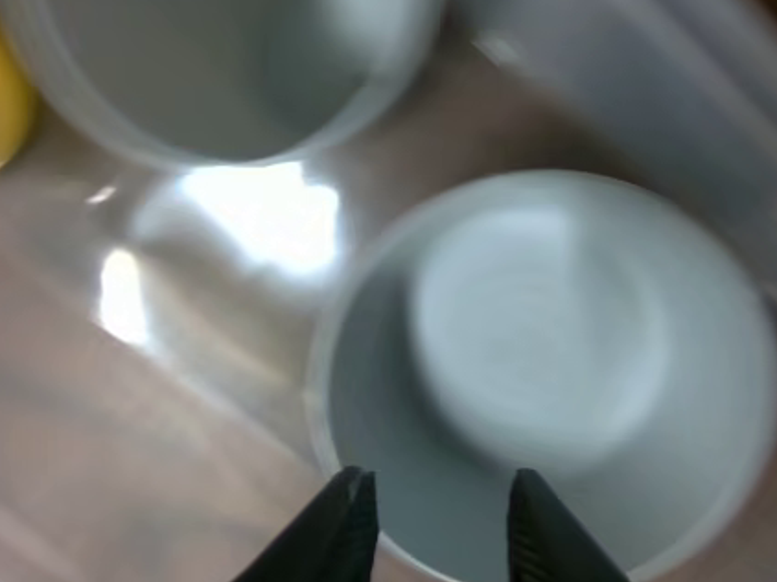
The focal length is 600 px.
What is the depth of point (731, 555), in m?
0.23
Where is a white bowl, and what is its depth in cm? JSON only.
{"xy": [208, 67], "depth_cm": 19.3}
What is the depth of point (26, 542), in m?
0.24
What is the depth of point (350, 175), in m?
0.20
